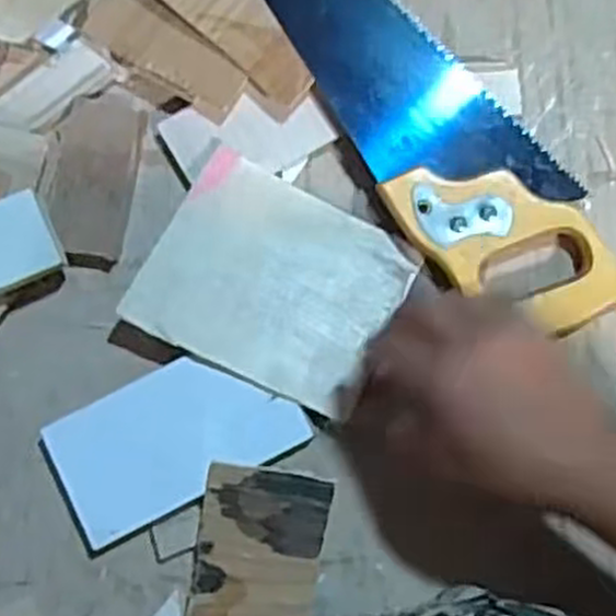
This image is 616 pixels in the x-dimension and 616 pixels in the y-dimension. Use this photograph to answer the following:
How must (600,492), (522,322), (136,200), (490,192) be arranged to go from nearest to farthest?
1. (600,492)
2. (522,322)
3. (490,192)
4. (136,200)

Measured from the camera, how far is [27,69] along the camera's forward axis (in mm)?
562

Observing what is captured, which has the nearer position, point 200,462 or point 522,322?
point 522,322

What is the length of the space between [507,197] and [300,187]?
0.130 metres

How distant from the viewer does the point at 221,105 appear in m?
0.529

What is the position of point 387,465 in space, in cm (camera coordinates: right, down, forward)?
(4.9, 9.5, 51.9)

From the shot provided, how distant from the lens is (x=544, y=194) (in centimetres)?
50.8

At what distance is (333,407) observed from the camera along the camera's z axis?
51.3 cm

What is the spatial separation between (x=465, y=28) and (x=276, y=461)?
0.302 m

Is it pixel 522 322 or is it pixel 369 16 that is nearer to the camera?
pixel 522 322

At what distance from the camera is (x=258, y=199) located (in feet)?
1.758

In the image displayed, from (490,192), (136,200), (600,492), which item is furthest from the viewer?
(136,200)

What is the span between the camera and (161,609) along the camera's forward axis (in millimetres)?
527

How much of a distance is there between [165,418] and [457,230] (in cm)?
20.7

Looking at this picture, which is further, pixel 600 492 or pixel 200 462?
pixel 200 462

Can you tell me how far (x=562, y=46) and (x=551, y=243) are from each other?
133 mm

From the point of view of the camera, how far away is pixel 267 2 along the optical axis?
1.724ft

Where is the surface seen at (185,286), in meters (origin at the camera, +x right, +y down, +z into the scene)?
(-0.072, -0.014, 0.520)

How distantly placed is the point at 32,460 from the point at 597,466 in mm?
343

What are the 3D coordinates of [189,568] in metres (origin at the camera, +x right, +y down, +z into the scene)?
(-0.069, 0.155, 0.527)

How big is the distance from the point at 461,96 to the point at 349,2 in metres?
0.091

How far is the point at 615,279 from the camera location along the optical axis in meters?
0.502

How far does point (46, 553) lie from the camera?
0.542m
